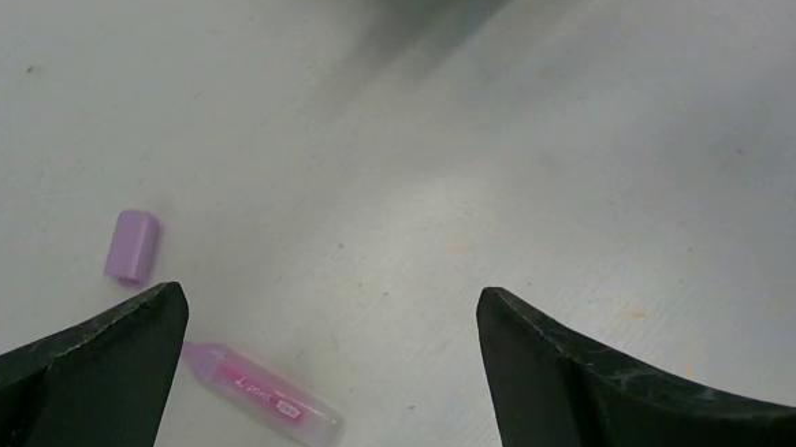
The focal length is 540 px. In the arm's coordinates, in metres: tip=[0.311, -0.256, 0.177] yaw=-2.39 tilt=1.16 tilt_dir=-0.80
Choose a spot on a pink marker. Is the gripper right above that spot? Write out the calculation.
Pink marker: at (283, 406)
Going straight down, the gripper lands at: (349, 345)
Offset right in the picture ≈ -0.034 m
Offset up in the picture ≈ -0.034 m
Picture right, in the arm's axes = (cos(yaw), sin(yaw)) = (cos(-2.39), sin(-2.39)) = (-0.731, -0.683)
Picture up, in the arm's axes = (-sin(yaw), cos(yaw)) = (0.683, -0.731)
Move = offset right × picture right + offset up × picture up = -0.034 × (-0.731, -0.683) + (-0.034) × (0.683, -0.731) = (0.002, 0.048) m
Target = tip + move = (0.311, -0.256) + (0.002, 0.048) = (0.313, -0.208) m
Distance to move = √(0.002² + 0.048²) = 0.048 m
Lined up (within 0.02 m)? 0.048 ≥ 0.02, so no
